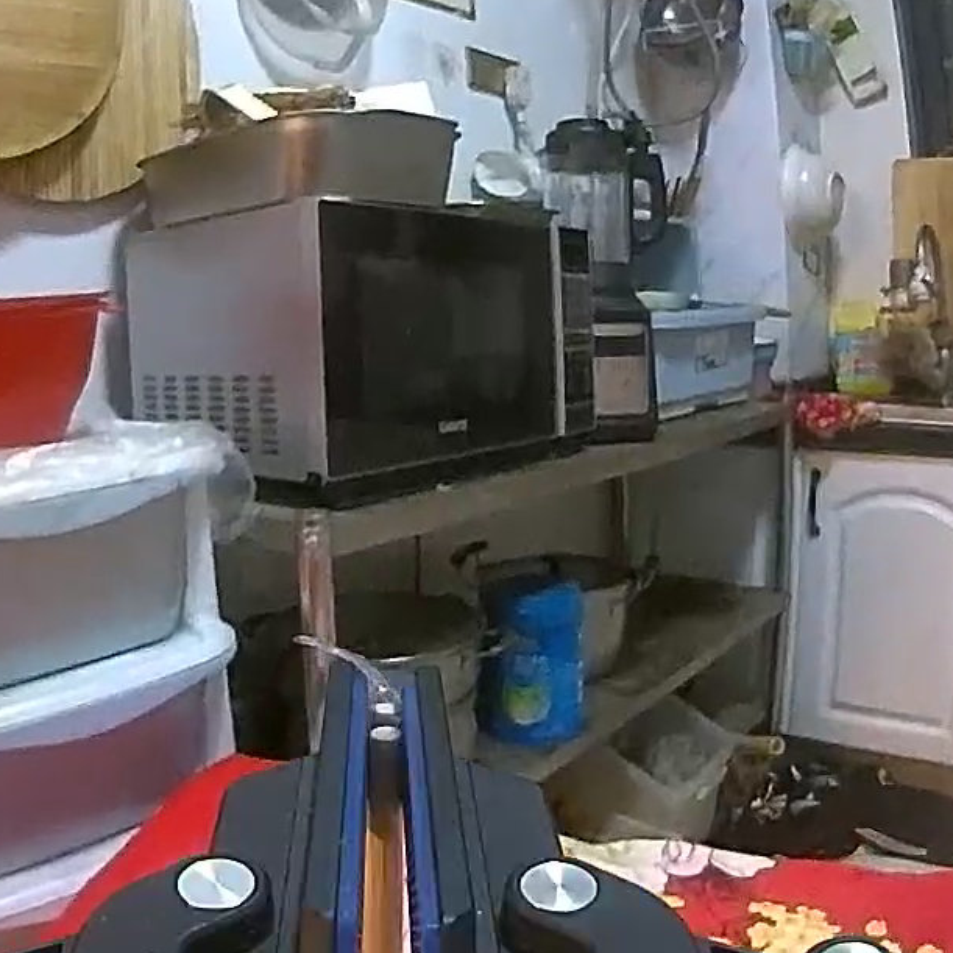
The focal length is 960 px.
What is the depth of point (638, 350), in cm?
126.1
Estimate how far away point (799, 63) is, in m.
1.894
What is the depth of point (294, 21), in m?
1.208
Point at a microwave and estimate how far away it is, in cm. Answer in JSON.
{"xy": [368, 347], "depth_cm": 89.4}
